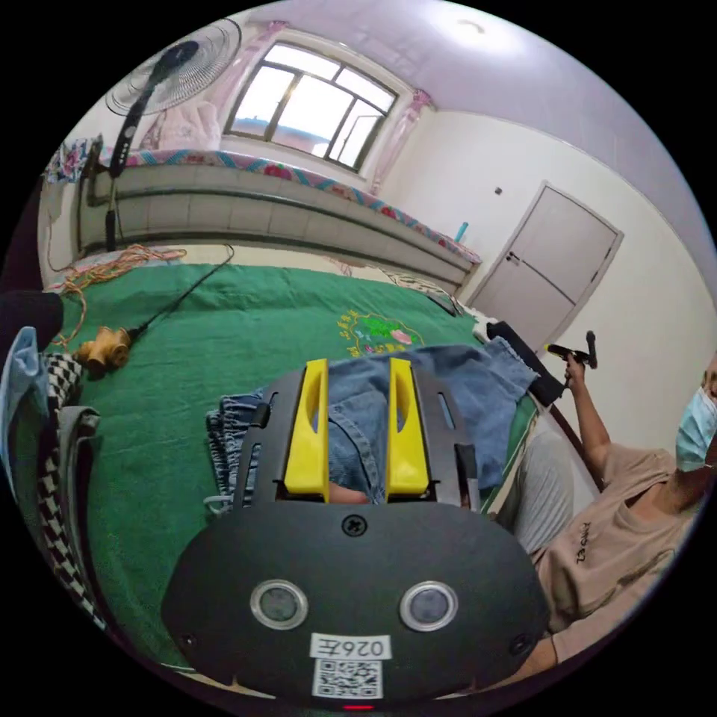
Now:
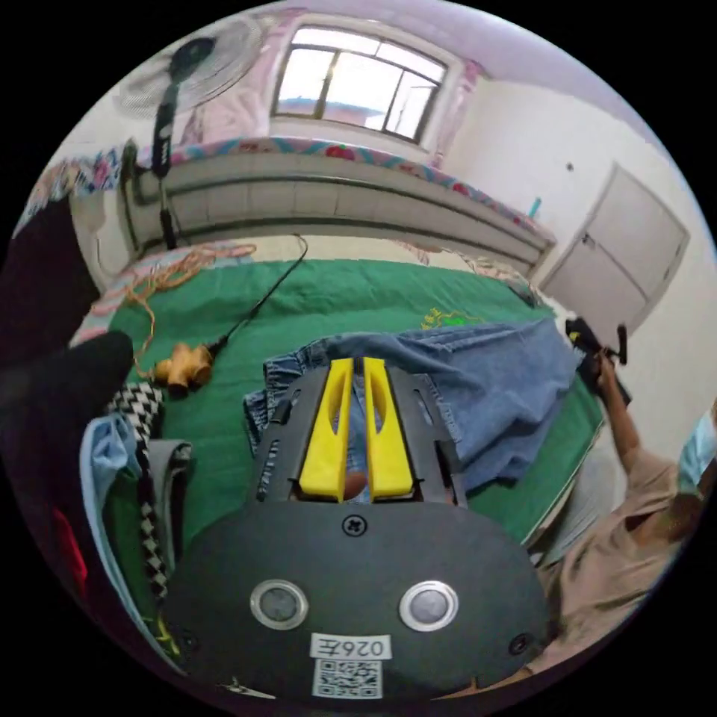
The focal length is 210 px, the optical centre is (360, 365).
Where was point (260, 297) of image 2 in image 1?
[182, 292]
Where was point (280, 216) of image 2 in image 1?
[215, 230]
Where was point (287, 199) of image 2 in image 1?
[224, 214]
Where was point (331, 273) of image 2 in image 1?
[252, 276]
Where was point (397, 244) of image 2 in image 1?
[322, 258]
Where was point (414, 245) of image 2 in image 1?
[338, 260]
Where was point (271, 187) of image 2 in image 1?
[211, 200]
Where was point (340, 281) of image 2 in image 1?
[261, 282]
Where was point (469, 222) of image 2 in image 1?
[396, 245]
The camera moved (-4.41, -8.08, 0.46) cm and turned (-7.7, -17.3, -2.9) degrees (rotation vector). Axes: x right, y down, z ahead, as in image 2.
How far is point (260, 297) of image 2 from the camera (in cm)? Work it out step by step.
Same point in image 1: (182, 292)
Lens distortion: too large to triangulate
Depth ≈ 41.1 cm
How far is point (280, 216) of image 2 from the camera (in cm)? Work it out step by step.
Same point in image 1: (215, 230)
Lens distortion: too large to triangulate
Depth ≈ 90.7 cm
